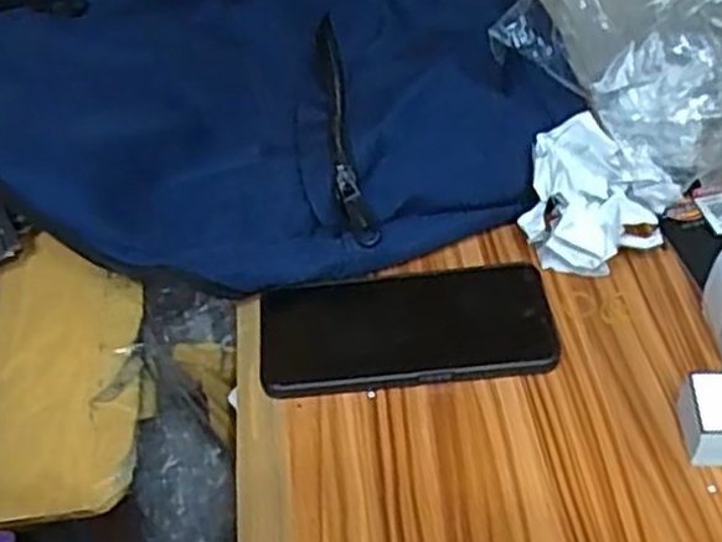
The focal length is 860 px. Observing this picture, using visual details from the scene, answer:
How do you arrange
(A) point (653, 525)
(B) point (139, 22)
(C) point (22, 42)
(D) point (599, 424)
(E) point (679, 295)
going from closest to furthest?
(A) point (653, 525) < (D) point (599, 424) < (E) point (679, 295) < (C) point (22, 42) < (B) point (139, 22)

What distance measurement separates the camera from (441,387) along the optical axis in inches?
19.34

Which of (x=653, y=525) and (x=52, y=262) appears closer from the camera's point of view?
(x=653, y=525)

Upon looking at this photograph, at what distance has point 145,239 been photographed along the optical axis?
0.53 metres

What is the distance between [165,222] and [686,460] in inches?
13.24

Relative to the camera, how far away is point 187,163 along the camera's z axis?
58.6 centimetres

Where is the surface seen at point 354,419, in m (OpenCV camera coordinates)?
(-0.004, 0.084, 0.482)

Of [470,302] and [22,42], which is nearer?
[470,302]

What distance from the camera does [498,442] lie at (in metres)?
0.47

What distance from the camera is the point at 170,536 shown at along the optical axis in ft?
2.04

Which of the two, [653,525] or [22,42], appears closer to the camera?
[653,525]

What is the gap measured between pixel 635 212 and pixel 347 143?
0.18 m

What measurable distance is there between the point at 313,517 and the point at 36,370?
0.654 feet

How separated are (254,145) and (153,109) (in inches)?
2.94

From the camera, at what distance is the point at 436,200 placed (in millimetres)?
546

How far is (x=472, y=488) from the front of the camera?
0.45m

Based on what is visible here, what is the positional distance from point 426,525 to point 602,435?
0.11 meters

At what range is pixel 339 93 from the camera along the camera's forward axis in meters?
0.60

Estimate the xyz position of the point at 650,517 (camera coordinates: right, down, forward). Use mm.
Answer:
(145, 124, 426)

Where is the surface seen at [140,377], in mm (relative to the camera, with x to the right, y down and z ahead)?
(-131, 64, 509)

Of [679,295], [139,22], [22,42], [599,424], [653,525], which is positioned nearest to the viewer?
[653,525]

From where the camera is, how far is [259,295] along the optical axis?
0.54m

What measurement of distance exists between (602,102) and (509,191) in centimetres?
9.0
